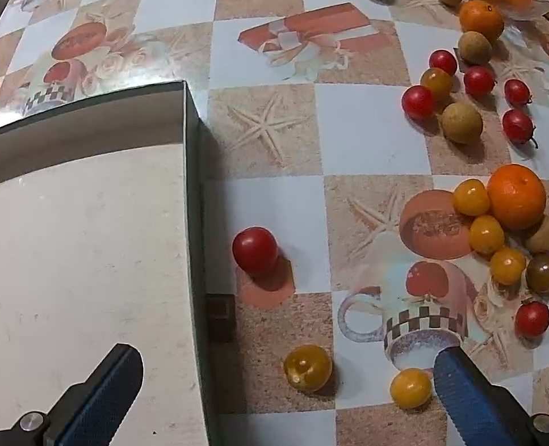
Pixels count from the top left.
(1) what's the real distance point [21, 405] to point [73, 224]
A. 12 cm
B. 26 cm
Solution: A
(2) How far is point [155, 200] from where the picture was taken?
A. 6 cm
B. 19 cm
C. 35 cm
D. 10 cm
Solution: B
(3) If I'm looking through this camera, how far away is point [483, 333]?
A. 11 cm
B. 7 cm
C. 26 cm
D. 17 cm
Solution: D
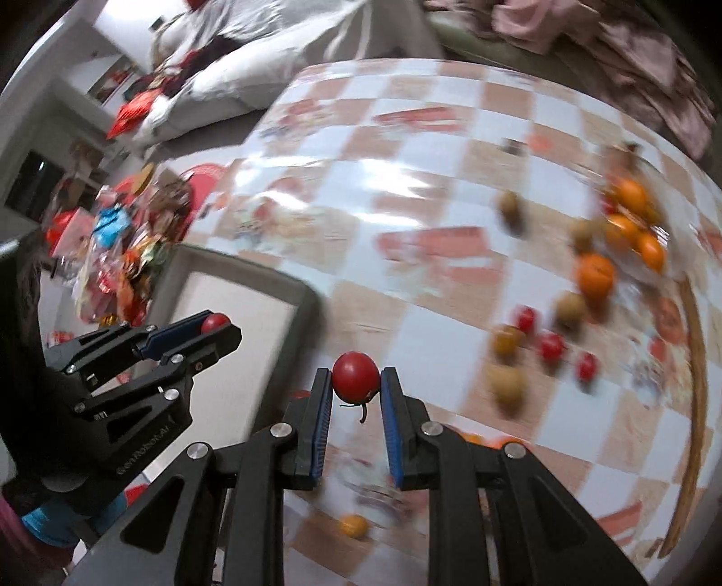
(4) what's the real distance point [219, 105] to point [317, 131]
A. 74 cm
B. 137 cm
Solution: B
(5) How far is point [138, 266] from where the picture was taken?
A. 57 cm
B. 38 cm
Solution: A
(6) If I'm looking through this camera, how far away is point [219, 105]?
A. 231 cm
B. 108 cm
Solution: B
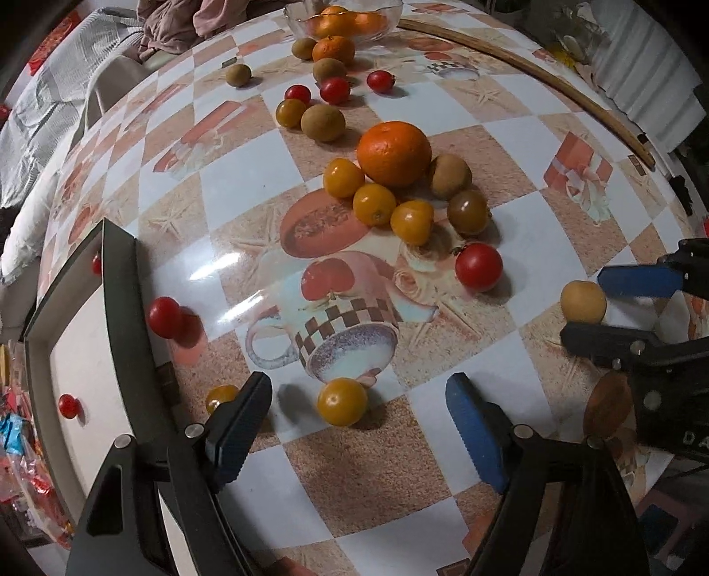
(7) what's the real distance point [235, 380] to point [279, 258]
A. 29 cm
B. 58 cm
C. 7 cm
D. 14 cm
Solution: C
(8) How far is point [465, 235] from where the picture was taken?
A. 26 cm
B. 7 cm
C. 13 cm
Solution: C
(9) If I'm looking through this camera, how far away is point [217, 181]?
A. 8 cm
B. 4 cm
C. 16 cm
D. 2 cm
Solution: C
